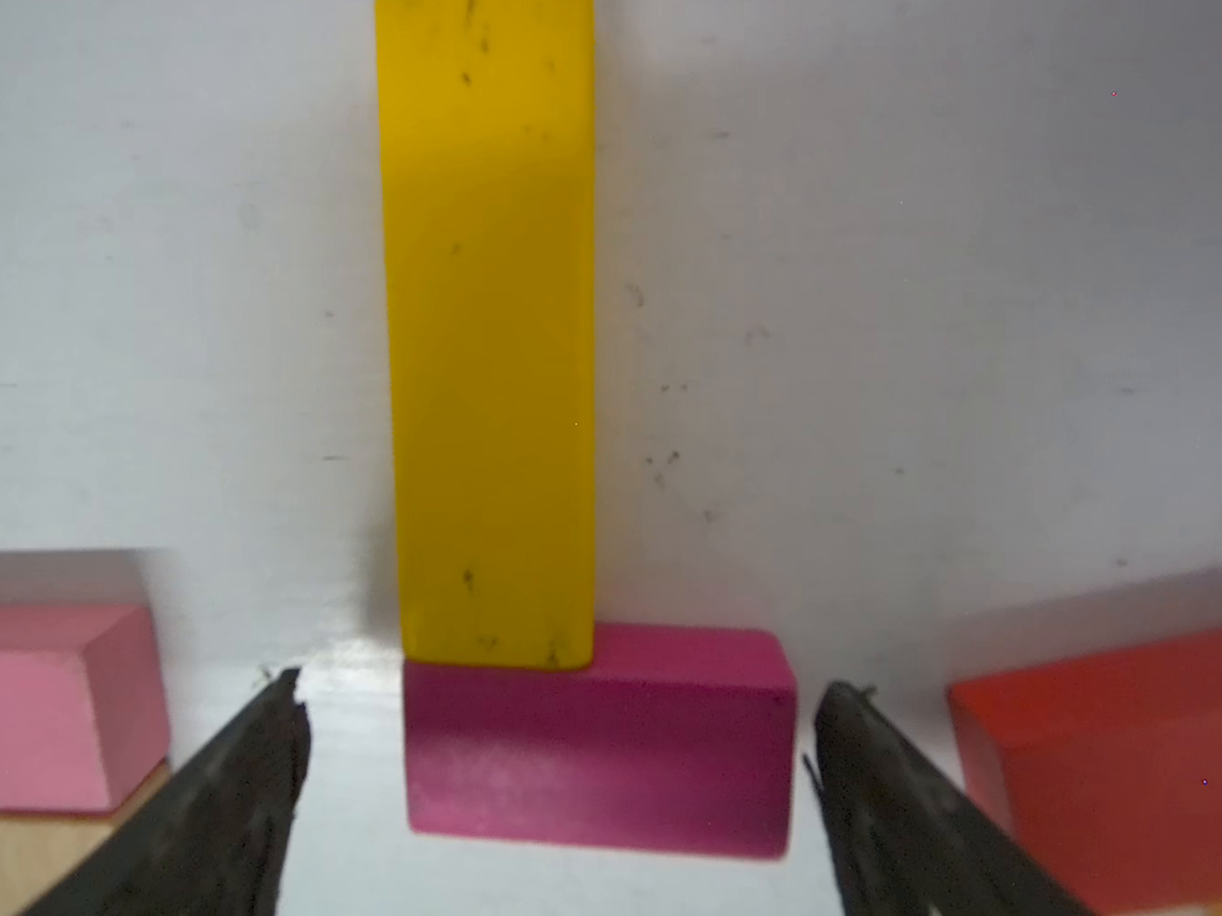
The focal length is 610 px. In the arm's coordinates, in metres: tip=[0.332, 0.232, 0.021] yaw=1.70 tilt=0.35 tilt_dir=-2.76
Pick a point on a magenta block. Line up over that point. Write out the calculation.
Magenta block: pixel (598, 755)
Going straight down, the gripper lands at: (573, 716)
Error right in the image ≈ 0.004 m
Error up in the image ≈ -0.007 m
Image right, in the arm's axes = (cos(yaw), sin(yaw)) = (cos(1.70), sin(1.70)) = (-0.129, 0.992)
Image up, in the arm's axes = (-sin(yaw), cos(yaw)) = (-0.992, -0.129)
Move = error right * image right + error up * image up = 0.004 * (-0.129, 0.992) + (-0.007) * (-0.992, -0.129) = (0.006, 0.005) m
Goal = tip + move = (0.332, 0.232) + (0.006, 0.005) = (0.338, 0.237) m
Distance to move = sqrt(0.006^2 + 0.005^2) = 0.008 m
Lined up before moving (within 0.02 m)? 0.008 < 0.02, so yes
